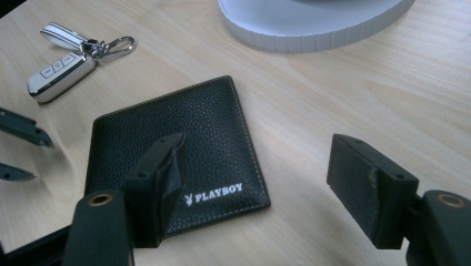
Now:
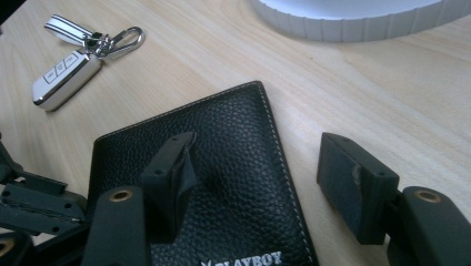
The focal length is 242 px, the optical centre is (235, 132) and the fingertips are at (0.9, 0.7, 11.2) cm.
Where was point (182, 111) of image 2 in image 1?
[166, 98]
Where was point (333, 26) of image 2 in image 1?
[282, 41]
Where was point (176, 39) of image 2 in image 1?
[163, 47]
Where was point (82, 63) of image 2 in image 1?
[79, 63]
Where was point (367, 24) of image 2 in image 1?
[303, 41]
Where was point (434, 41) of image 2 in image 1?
[346, 54]
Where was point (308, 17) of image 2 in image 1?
[264, 33]
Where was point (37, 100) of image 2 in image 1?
[32, 92]
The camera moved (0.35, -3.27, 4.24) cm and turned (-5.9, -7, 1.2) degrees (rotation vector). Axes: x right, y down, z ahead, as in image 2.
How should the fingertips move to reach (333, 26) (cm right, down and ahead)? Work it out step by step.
In image 1: (282, 41)
Lens distortion: small
Corrected for the turn = (282, 41) rotated by (5.9, 7, -1.2) degrees = (314, 6)
Parallax in y = 6 - 26 = -20 px
Pixels from centre = 6 - 132 = -126 px
Depth = (focal length × move down - pixels from centre × move ahead) / parallax = (242 × (-3.27) - (-126) × 4.24) / (-20) = (-791.34 - (-534.24)) / (-20) = -257.1 / (-20) = 12.9 cm
Right of the camera ≈ 5.3 cm
Down from the camera ≈ -5.7 cm
From the fingertips = (right, down, depth) - fingertips = (5.3, -5.7, 12.9) - (0.9, 0.7, 11.2) = (4.4, -6.4, 1.7) cm
Between the fingers? no
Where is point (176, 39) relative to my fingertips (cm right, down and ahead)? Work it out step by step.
In image 1: (163, 47)
Lens distortion: small
Corrected for the turn = (163, 47) rotated by (5.9, 7, -1.2) degrees = (190, 22)
Parallax in y = 22 - 39 = -17 px
Pixels from centre = 22 - 132 = -110 px
Depth = (focal length × move down - pixels from centre × move ahead) / parallax = (242 × (-3.27) - (-110) × 4.24) / (-17) = (-791.34 - (-466.4)) / (-17) = -324.94 / (-17) = 19.1 cm
Right of the camera = (x - centre x) × depth / focal length = (176 - 235) × 19.1 / 242 = -4.7 cm
Down from the camera = (y - centre y) × depth / focal length = (39 - 132) × 19.1 / 242 = -7.3 cm
From the fingertips = (right, down, depth) - fingertips = (-4.7, -7.3, 19.1) - (0.9, 0.7, 11.2) = (-5.6, -8.0, 7.9) cm
Between the fingers? no
